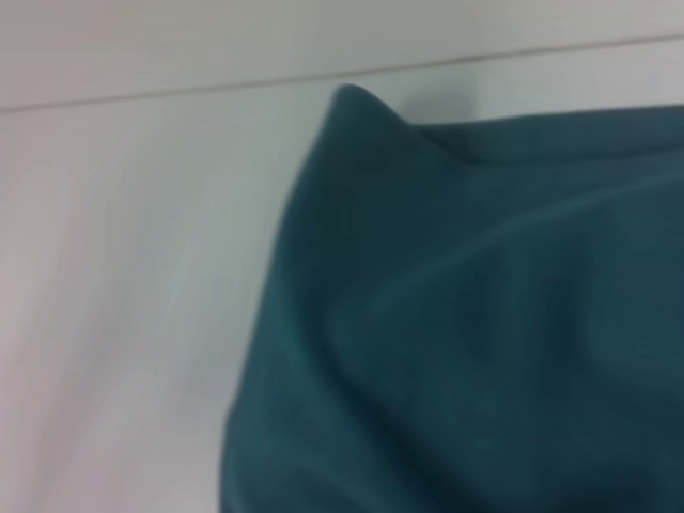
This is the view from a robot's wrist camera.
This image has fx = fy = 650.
Point (96,83) appears at a camera distance of 49.5 cm.
Seen from the camera, point (279,48) lies further off than point (84,463) by about 7.1 cm.
The distance from the camera to point (523,167) is 29.6 cm.
Point (556,158) has a depth from the camera of 29.1 cm.
The estimated depth of point (24,430) from the camera is 37.5 cm.
Point (279,48) lies at a distance from point (96,83) of about 16.7 cm.
The vector from point (84,463) to point (206,293) has a length of 10.8 cm.
